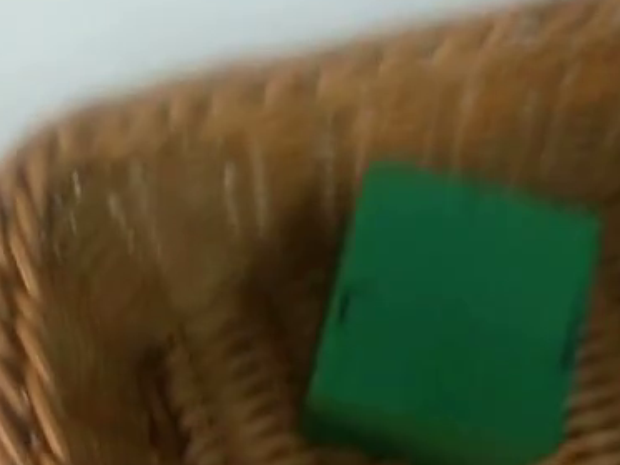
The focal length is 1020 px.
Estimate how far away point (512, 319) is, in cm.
20.1
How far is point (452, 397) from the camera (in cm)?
19.7
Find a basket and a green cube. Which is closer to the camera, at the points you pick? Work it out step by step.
Basket: at (153, 243), depth ≈ 23.2 cm
Green cube: at (442, 372), depth ≈ 19.8 cm
Comparison: 19.8 < 23.2
Closer to the camera: green cube
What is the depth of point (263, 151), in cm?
21.9
